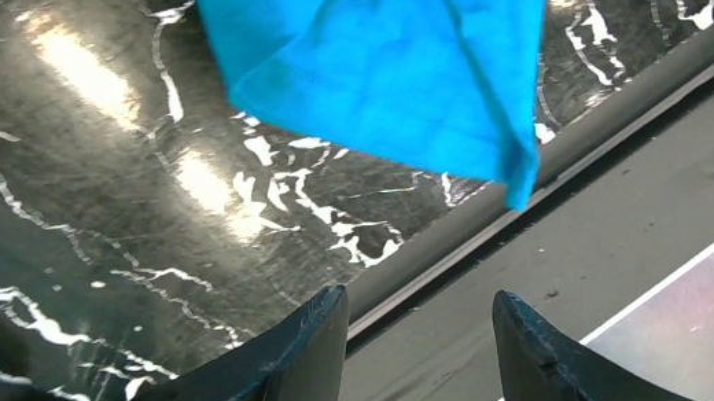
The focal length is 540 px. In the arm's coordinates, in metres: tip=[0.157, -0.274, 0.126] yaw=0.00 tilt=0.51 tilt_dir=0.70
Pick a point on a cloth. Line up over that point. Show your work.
Cloth: at (372, 22)
Where the gripper would land: (322, 151)
Offset right in the picture ~ 0.023 m
Offset up in the picture ~ 0.055 m
Picture right, in the arm's axes = (cos(yaw), sin(yaw)) = (cos(0.00), sin(0.00)) = (1.000, 0.000)
Picture up, in the arm's axes = (-sin(yaw), cos(yaw)) = (0.000, 1.000)
Move = offset right * picture right + offset up * picture up = 0.023 * (1.000, 0.000) + 0.055 * (0.000, 1.000) = (0.023, 0.055) m
Goal = tip + move = (0.157, -0.274) + (0.023, 0.055) = (0.180, -0.219) m
Length of the move = sqrt(0.023**2 + 0.055**2) = 0.060 m
Lined up to begin with (within 0.02 m)? 0.060 >= 0.02, so no
